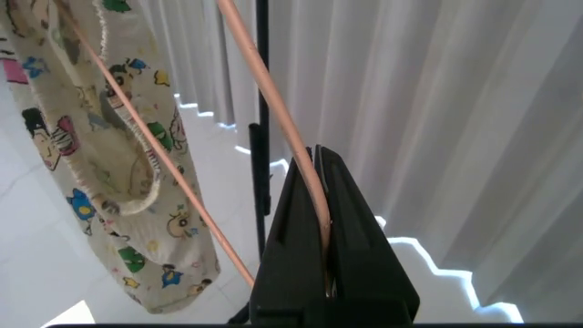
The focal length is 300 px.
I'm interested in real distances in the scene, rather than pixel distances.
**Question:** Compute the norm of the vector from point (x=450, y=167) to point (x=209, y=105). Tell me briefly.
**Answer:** Just about 1521 mm.

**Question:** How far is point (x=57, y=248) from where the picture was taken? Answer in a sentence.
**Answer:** It's about 1265 mm away.

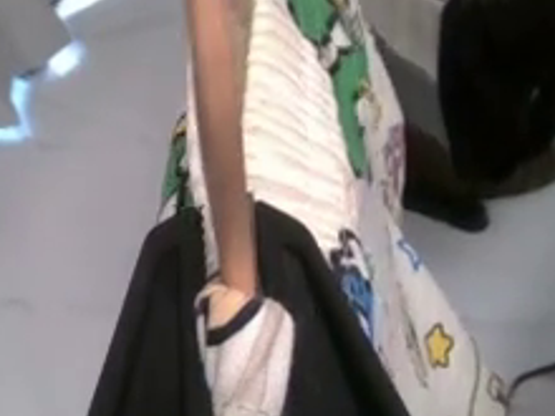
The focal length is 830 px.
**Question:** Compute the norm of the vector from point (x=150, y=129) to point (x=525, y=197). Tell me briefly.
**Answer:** Just about 645 mm.

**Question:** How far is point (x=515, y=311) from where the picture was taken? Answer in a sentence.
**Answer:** It's about 1133 mm away.

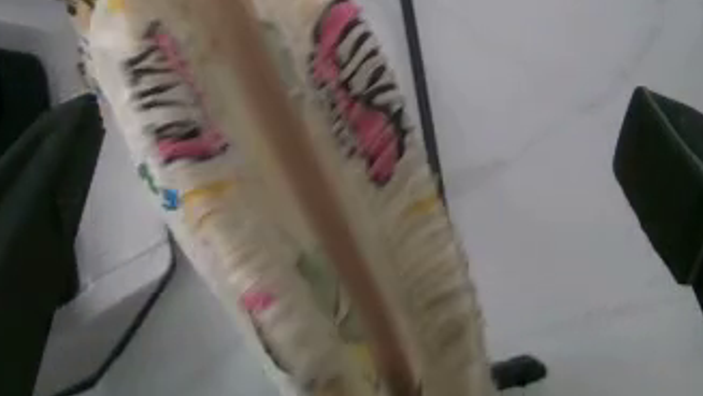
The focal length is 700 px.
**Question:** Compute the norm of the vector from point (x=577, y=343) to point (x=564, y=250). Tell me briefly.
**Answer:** Just about 157 mm.

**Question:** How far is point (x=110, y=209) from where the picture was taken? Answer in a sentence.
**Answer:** It's about 738 mm away.

